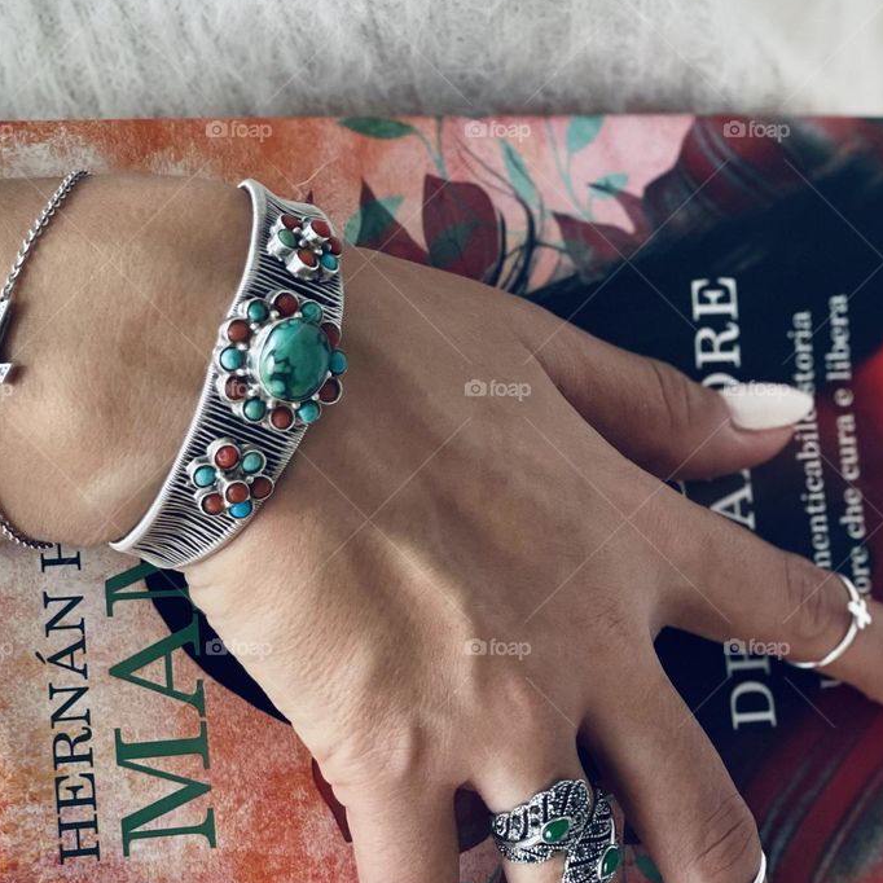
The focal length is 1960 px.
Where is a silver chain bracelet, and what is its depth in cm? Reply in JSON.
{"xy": [0, 368], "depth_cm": 29.2}
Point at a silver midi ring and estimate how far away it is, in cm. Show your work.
Pixel: (562, 834)
Endpoints: (502, 809), (619, 862)
Size in pixels = sqrt((619 - 502)^2 + (862 - 809)^2) = 128 px
Real size: about 2.1 cm
Distance from the camera = focal length * real size / size in pixels = 1960 * 2.1 / 128 = 32.2 cm
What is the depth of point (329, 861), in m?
0.322
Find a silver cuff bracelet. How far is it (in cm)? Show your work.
Pixel: (253, 385)
Endpoints: (180, 567), (323, 212)
Size in pixels = sqrt((323 - 180)^2 + (567 - 212)^2) = 383 px
Real size: about 5.8 cm
Distance from the camera = focal length * real size / size in pixels = 1960 * 5.8 / 383 = 29.7 cm
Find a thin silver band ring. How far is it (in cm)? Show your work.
Pixel: (849, 633)
Endpoints: (815, 668), (862, 596)
Size in pixels = sqrt((862 - 815)^2 + (668 - 596)^2) = 86 px
Real size: about 1.5 cm
Distance from the camera = focal length * real size / size in pixels = 1960 * 1.5 / 86 = 34.2 cm
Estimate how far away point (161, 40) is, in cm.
34.2
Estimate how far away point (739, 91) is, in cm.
37.4
